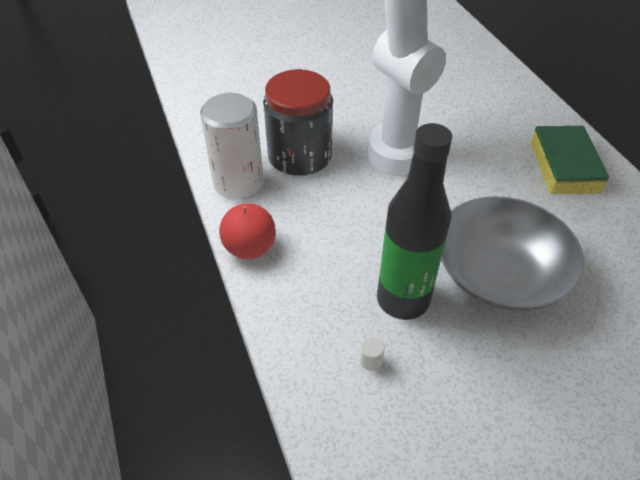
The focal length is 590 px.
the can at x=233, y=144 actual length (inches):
5.1
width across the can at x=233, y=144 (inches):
2.5
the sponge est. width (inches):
3.0
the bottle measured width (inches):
2.3
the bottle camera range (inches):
21.1
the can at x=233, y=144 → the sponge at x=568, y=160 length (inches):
16.9
